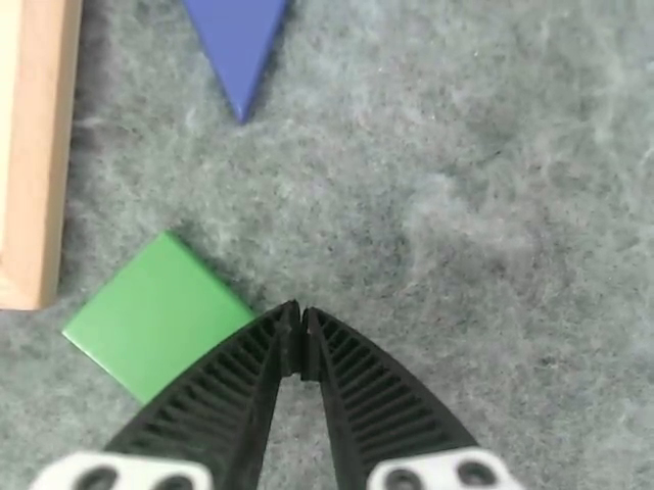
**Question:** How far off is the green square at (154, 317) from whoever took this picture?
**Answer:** I'd say 114 millimetres.

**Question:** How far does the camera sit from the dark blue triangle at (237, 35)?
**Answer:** 116 millimetres.

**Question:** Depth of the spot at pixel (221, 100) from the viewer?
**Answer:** 123 millimetres, roughly.

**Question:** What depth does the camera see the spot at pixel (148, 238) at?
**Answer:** 124 millimetres, roughly.

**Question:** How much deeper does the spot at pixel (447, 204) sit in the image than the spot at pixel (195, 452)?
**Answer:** It's 56 millimetres deeper.

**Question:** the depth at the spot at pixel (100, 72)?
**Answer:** The depth is 120 millimetres.

